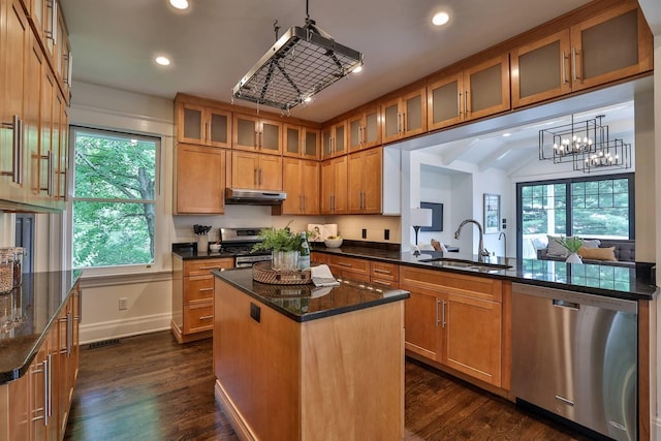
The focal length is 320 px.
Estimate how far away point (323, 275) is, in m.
1.931
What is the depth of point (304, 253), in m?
1.923
